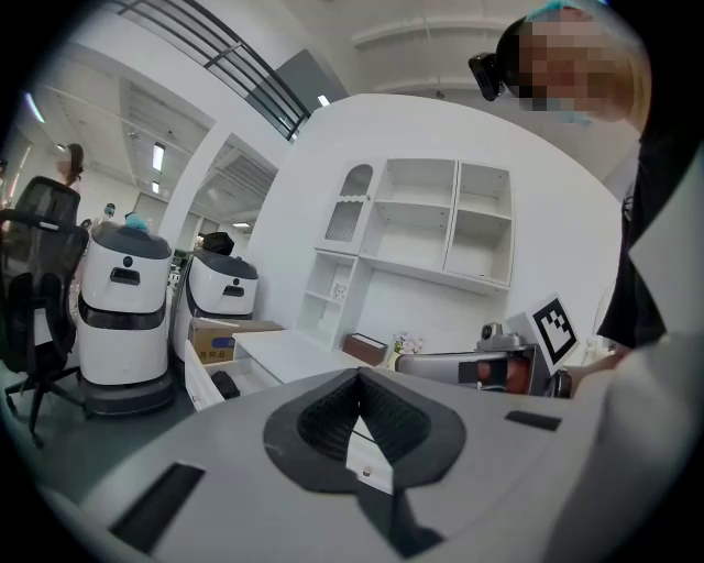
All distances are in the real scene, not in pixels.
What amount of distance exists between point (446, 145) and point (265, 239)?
1835mm

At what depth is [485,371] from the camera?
0.121 m

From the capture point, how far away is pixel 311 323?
3.385 ft

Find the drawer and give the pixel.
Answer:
(198, 379)

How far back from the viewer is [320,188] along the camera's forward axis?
4.478 ft

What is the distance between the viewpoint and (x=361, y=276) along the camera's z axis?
0.889m

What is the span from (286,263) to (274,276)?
7.22 inches

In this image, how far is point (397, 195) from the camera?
1.031m

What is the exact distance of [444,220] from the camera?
76.8 centimetres

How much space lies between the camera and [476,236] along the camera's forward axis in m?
0.769

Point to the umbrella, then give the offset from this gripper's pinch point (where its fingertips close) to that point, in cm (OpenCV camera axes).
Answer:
(224, 385), offset (-46.2, 31.0, 33.3)

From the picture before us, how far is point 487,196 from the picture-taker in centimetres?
77.7

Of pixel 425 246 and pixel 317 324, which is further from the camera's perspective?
pixel 317 324

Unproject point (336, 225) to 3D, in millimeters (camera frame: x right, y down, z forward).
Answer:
(-98, -319, 895)

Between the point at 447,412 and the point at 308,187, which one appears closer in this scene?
the point at 447,412

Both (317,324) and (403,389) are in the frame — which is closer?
(403,389)

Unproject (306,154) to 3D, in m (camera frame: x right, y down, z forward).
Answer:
(-0.553, -1.508, 1.619)

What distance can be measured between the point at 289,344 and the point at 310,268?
428mm

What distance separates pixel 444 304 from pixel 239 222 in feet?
20.914
